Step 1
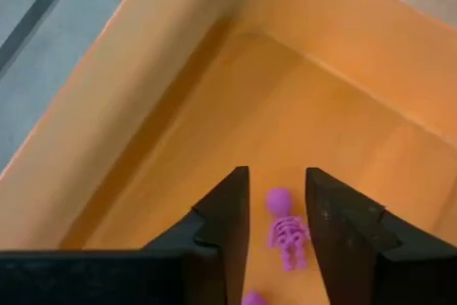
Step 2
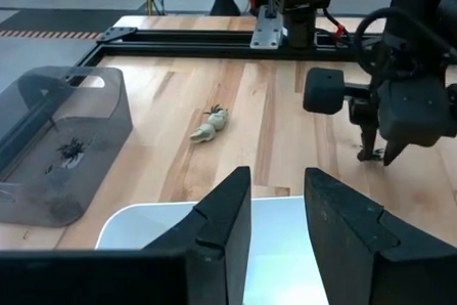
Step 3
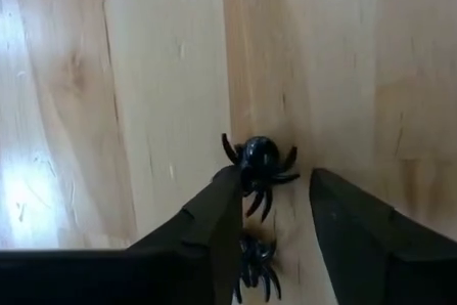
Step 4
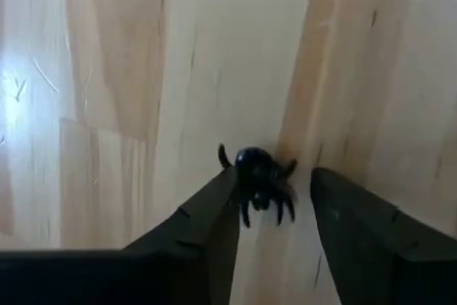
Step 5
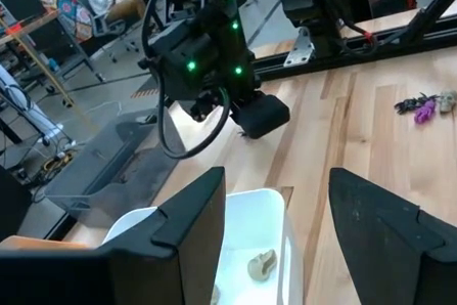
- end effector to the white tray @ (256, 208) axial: 18 centimeters
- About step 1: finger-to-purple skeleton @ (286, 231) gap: 4 centimeters
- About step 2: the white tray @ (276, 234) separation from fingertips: 20 centimeters
